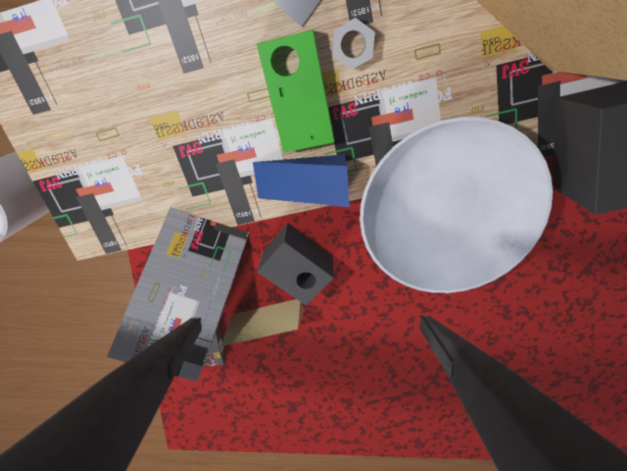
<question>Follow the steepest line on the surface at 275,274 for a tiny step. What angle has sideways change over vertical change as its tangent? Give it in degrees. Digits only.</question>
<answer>90</answer>
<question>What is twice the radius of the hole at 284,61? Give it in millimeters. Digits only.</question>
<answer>27</answer>
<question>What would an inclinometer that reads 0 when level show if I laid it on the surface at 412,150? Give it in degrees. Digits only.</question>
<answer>40</answer>
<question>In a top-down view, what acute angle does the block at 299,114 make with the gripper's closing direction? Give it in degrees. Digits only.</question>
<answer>78</answer>
